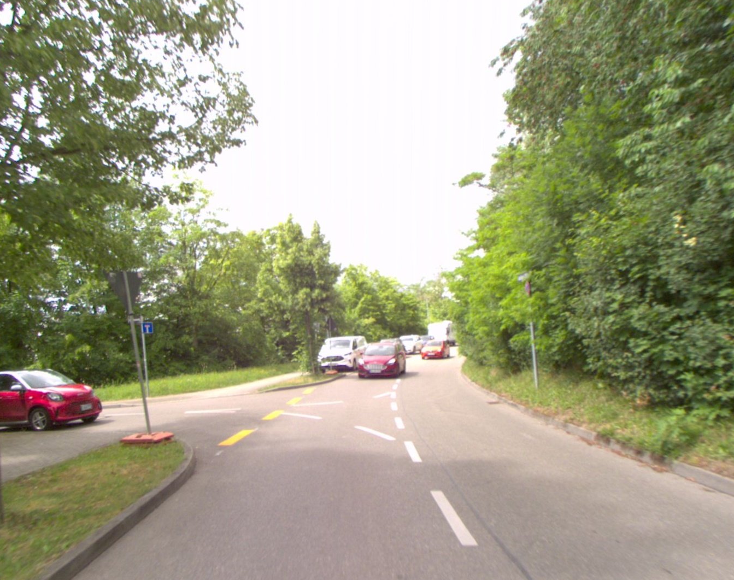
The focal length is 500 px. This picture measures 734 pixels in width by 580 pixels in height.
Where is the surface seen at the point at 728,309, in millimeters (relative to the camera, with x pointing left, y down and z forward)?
(-4065, 268, 6098)

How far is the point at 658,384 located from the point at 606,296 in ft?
4.62

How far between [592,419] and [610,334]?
181 centimetres

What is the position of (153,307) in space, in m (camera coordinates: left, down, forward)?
(11.93, 1.00, 26.60)

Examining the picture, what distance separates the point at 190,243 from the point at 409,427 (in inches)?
842

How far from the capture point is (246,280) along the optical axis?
1297 inches

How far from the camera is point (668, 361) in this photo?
6761mm

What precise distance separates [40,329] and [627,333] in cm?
2688

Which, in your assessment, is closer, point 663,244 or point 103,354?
point 663,244

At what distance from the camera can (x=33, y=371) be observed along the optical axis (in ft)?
71.0

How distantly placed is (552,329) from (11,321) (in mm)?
24620

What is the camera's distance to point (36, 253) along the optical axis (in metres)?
5.33

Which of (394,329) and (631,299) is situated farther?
(394,329)

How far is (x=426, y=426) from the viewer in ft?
33.8

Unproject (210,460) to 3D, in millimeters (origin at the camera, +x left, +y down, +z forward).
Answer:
(2497, 2675, 7348)

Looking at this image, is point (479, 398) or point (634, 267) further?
point (479, 398)

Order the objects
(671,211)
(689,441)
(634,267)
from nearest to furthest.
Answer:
(689,441) → (671,211) → (634,267)

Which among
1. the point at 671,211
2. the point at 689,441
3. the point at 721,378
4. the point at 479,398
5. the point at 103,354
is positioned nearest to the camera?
the point at 721,378

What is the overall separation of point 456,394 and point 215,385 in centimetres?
1018

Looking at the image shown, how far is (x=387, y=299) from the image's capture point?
58.5 meters

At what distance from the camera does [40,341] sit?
23.5 meters

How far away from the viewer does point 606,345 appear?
7722 millimetres

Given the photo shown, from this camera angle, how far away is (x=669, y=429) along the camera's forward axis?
6909 mm
